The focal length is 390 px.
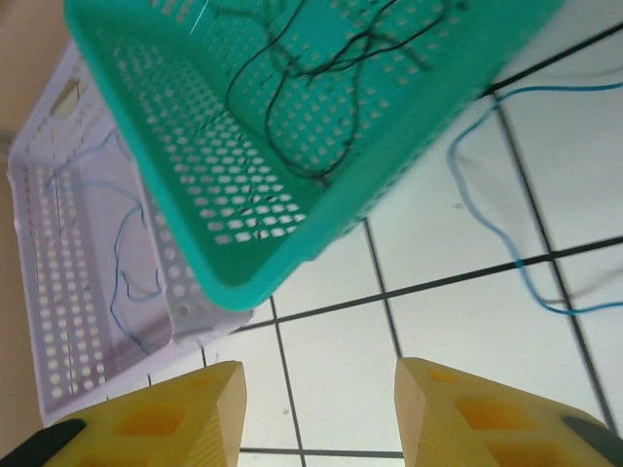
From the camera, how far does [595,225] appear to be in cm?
19.0

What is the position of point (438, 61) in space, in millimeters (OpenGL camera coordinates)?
(79, 109, -237)

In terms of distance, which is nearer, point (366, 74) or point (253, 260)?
point (253, 260)

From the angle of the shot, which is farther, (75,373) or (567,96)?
(75,373)

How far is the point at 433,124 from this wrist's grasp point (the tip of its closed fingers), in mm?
95

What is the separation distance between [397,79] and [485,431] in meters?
0.24

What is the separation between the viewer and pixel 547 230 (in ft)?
0.66

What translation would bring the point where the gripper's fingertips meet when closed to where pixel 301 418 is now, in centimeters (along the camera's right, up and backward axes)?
(-1.0, -10.4, -19.9)

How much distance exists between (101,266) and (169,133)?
294mm

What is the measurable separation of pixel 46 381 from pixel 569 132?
49.8cm

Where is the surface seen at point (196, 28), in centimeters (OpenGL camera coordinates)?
(-11.5, 20.9, -38.2)

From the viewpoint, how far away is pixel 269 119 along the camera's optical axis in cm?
32.0

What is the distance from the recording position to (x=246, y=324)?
33.1 centimetres

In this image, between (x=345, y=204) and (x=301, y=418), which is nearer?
(x=345, y=204)

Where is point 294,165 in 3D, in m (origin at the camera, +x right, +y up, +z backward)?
(-0.013, 0.056, -0.301)

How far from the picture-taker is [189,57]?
0.37 metres

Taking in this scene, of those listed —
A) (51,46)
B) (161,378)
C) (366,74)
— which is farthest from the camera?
(51,46)

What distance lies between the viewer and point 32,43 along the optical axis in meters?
0.53

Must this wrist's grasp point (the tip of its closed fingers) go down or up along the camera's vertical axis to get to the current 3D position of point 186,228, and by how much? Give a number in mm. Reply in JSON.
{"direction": "up", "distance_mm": 40}

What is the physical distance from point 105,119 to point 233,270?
377 millimetres

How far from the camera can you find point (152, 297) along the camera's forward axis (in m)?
0.41

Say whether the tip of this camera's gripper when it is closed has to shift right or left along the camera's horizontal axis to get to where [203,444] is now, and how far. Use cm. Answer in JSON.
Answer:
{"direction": "left", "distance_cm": 2.0}

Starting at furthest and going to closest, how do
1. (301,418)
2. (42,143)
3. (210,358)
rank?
1. (42,143)
2. (210,358)
3. (301,418)

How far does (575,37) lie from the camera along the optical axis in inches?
7.79

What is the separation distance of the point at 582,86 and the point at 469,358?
158mm

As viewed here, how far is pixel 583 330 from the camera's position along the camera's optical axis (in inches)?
7.51

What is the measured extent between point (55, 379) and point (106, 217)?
0.19 meters
